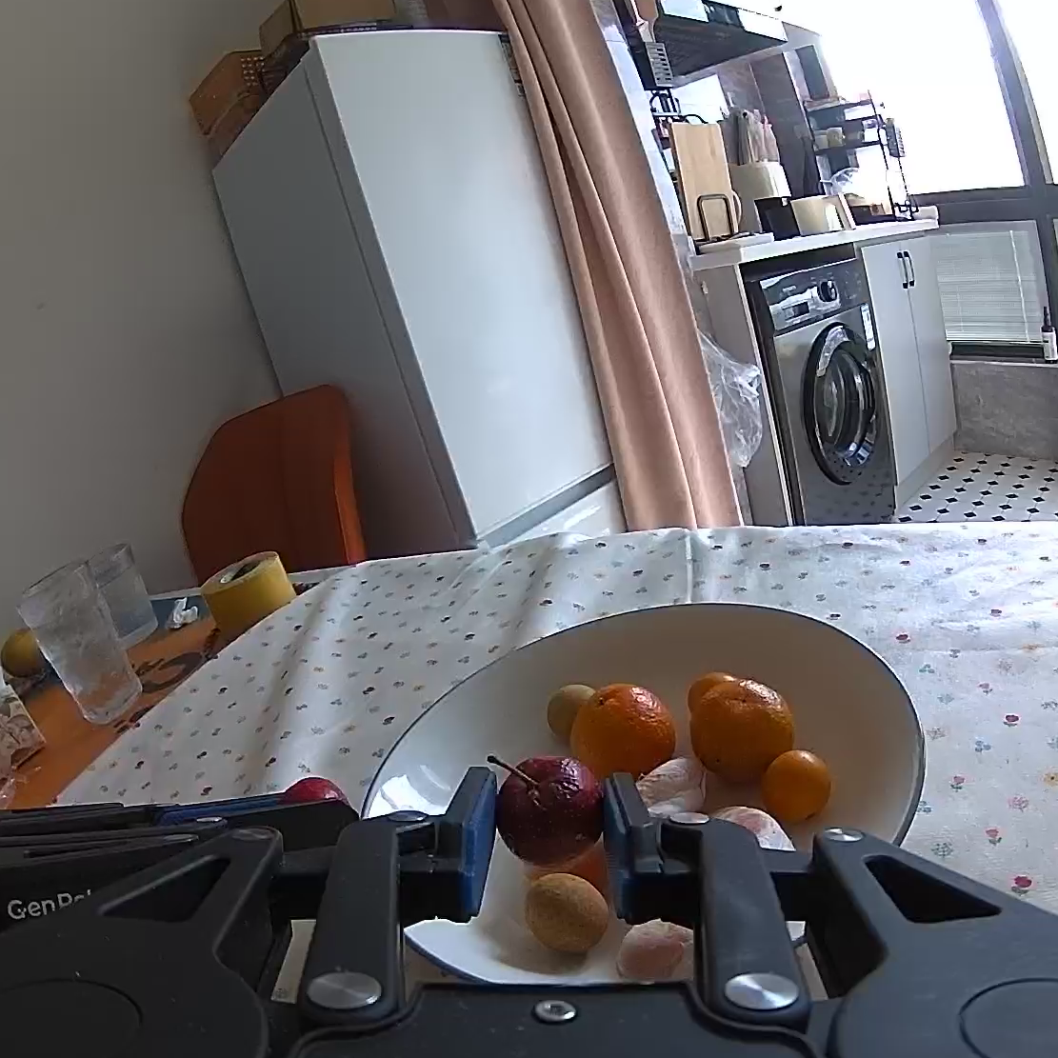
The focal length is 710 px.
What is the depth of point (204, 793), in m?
0.367
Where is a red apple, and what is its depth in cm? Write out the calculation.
Pixel: (550, 808)
Edges: (549, 755), (549, 867)
Apparent span = 867 - 755 = 112 px
Real span ~ 2.1 cm
Distance from the camera = focal length * real span / apparent span = 710 * 2.1 / 112 = 13.3 cm
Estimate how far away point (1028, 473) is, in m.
2.063
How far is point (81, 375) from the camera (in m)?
1.092
